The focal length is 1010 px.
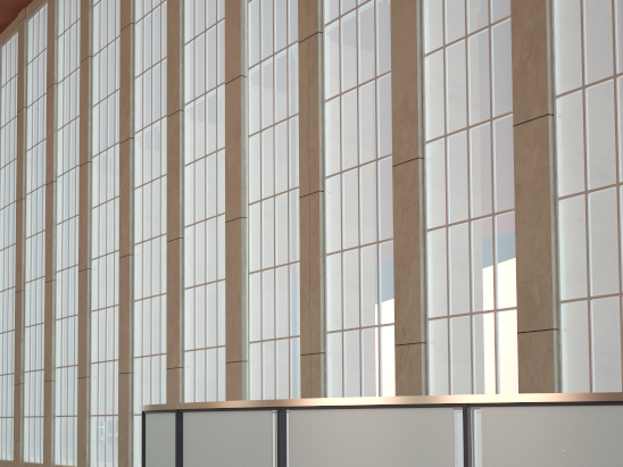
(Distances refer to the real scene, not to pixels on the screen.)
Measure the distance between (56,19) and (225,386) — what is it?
18199 mm

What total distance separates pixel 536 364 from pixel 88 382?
63.8 ft

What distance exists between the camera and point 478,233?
1785cm

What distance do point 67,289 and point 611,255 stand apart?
23173mm

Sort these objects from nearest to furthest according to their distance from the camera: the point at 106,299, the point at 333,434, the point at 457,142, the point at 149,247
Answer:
the point at 333,434
the point at 457,142
the point at 149,247
the point at 106,299

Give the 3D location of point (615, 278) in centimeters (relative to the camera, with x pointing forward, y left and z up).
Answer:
(1520, -462, -69)

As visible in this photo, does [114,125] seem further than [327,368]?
Yes

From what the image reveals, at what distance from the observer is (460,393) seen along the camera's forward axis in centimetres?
1776

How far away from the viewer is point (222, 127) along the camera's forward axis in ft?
86.0

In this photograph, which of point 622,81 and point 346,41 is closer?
point 622,81

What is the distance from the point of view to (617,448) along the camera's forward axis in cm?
915

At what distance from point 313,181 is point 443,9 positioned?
4841 mm

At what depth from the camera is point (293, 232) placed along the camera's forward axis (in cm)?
2290

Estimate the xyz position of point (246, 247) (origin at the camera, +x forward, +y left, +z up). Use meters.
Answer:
(24.62, 1.58, -0.34)

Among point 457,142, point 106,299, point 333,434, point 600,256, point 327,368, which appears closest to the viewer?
point 333,434

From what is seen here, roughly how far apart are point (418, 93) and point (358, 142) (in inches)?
82.4

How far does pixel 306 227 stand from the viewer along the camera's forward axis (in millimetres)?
22218

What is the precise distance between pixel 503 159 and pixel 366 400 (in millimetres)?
8267

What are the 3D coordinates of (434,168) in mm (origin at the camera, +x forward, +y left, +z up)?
(19026, -2309, 1196)

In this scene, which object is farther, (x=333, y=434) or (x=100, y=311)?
(x=100, y=311)

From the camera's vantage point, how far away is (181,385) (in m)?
26.7

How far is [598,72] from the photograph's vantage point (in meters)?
16.0

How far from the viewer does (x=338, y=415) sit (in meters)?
10.6
